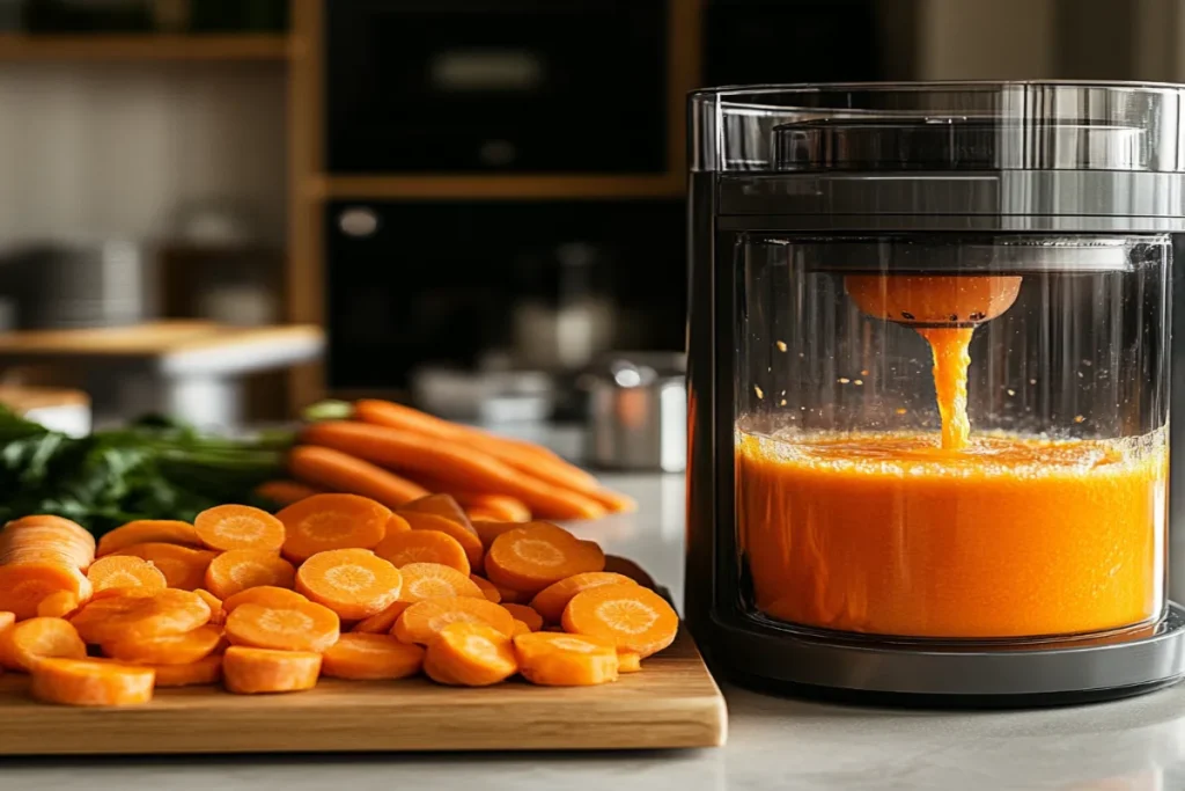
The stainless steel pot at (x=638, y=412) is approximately 0.07 m in width.
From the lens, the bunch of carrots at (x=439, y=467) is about 1.21 m away.
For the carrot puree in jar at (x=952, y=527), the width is 0.14 m.
